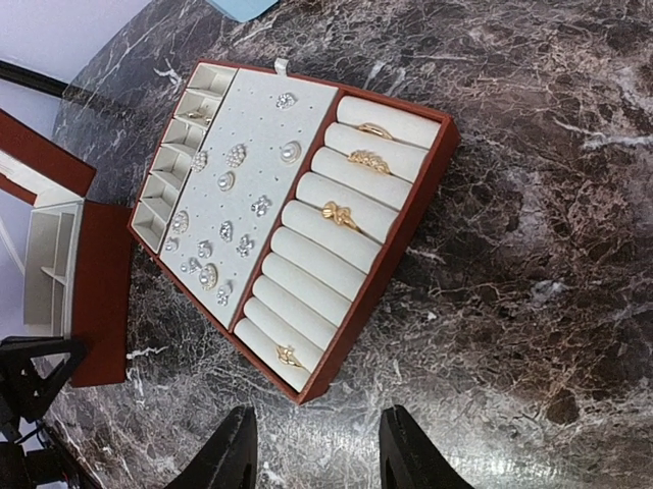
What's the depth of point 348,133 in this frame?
6.5 inches.
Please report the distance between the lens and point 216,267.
8.0 inches.
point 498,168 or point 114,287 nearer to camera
Point 498,168.
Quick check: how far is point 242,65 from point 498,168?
6.9 inches.
